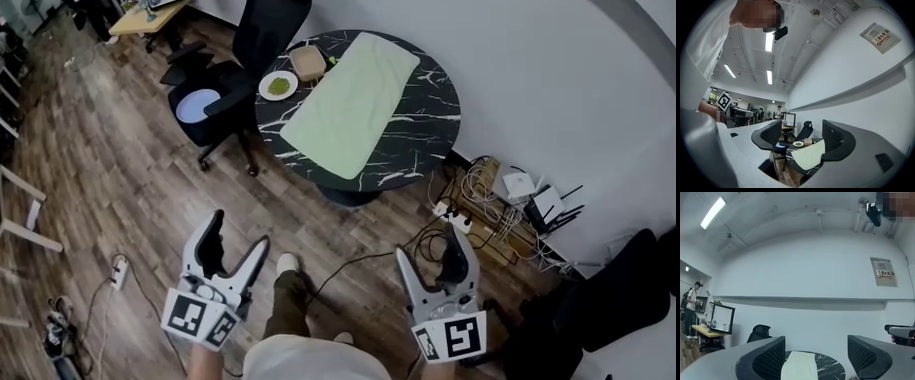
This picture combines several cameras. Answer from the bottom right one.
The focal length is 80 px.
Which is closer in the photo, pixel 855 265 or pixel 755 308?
pixel 855 265

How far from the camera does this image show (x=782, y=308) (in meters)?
1.380

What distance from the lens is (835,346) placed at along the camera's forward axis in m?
0.840

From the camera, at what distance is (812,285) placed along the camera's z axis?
1.178 m

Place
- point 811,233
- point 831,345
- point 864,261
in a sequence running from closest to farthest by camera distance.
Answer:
point 831,345, point 864,261, point 811,233

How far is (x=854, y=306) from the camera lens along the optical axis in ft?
3.172

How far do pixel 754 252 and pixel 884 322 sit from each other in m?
3.248

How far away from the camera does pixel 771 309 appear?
1.456 metres

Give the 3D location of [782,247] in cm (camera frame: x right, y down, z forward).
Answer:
(-34.5, -84.5, 178.9)

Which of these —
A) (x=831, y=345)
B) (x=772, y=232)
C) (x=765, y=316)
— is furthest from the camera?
(x=772, y=232)

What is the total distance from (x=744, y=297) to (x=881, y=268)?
8.965ft

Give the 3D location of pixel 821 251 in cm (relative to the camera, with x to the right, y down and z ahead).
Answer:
(39.6, -63.0, 138.6)

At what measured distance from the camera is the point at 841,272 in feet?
3.581

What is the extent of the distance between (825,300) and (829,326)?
393 mm

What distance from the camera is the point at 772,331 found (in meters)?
1.288

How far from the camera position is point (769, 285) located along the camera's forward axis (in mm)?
1478

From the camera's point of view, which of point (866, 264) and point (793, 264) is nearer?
point (866, 264)

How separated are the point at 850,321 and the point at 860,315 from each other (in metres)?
0.171

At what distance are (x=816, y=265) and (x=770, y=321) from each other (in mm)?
1231

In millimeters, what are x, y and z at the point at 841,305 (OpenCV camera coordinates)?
(637, 277, 1045)

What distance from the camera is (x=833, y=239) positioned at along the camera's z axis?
1.431 m

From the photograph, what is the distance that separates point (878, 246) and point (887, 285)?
886 millimetres
